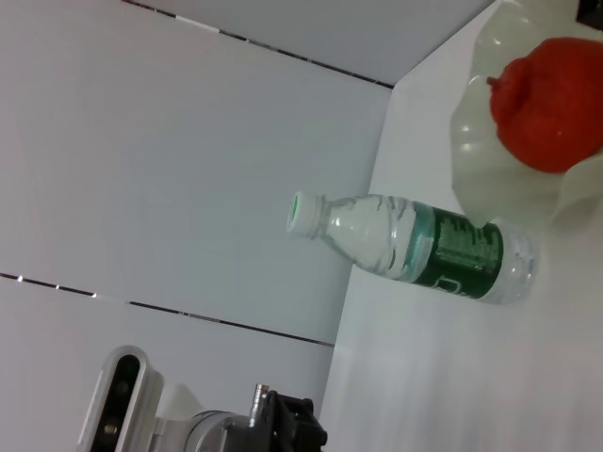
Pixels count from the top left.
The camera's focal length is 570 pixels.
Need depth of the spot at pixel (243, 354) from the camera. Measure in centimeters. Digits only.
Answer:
82.3
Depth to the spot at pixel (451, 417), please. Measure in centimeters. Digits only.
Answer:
47.3
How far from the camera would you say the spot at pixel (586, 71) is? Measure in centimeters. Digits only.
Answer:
35.4
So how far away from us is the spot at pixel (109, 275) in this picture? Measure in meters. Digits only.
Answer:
0.783
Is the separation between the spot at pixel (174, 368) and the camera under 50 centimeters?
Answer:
No
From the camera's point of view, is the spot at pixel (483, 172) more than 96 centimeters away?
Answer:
No
